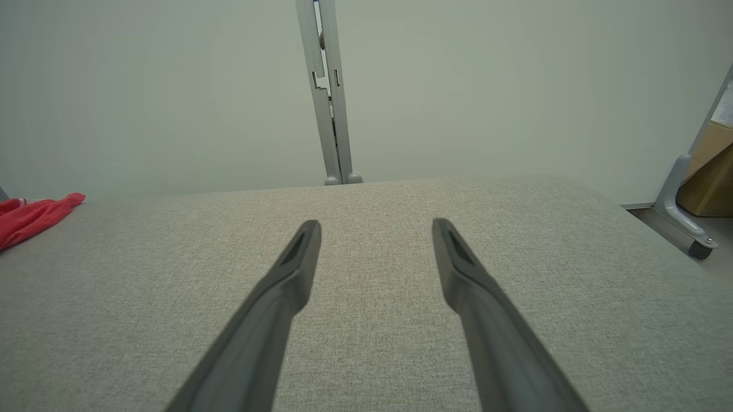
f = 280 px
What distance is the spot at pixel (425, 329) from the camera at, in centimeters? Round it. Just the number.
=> 21
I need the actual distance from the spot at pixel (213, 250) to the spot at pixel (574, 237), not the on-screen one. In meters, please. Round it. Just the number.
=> 0.37
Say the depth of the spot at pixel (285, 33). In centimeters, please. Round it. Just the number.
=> 54
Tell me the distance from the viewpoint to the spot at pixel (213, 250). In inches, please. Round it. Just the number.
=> 11
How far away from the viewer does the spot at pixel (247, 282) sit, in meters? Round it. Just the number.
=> 0.25
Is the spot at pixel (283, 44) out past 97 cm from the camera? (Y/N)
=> N
